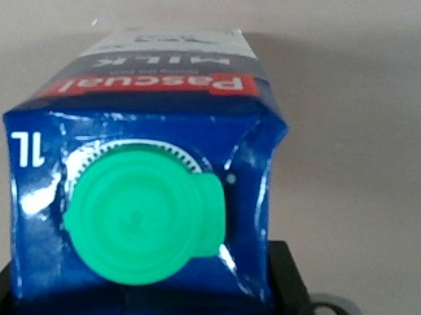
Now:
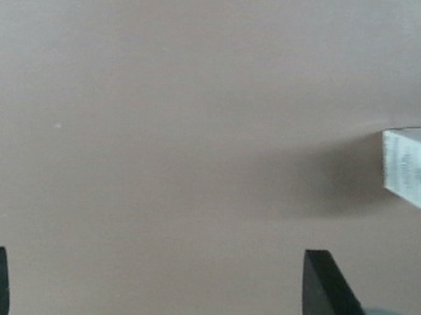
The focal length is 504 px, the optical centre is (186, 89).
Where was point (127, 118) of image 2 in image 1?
[314, 75]
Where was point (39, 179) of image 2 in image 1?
hidden
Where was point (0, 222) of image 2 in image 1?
hidden
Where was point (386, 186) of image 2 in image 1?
out of view
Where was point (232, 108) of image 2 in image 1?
out of view
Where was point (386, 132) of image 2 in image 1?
out of view
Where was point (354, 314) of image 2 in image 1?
on the gripper
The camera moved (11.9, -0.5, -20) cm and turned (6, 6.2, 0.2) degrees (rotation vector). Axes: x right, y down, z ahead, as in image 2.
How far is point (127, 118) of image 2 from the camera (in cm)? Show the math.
In image 1: (314, 75)
Lens distortion: small
With the camera's turn undone = (314, 75) rotated by (-6, -6.2, -0.2) degrees = (258, 127)
Shift in x = 258 - 127 = 131 px
Pixels from centre = 258 - 186 = 72 px
Depth = (focal length * move right - pixels from centre * move ahead) / shift = (504 * 11.9 - 72 * (-20)) / 131 = (5997.6 - (-1440)) / 131 = 7437.6 / 131 = 56.8 cm
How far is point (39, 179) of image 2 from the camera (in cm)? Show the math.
In image 1: hidden, so can't triangulate
Depth by eye ~ 56.9 cm
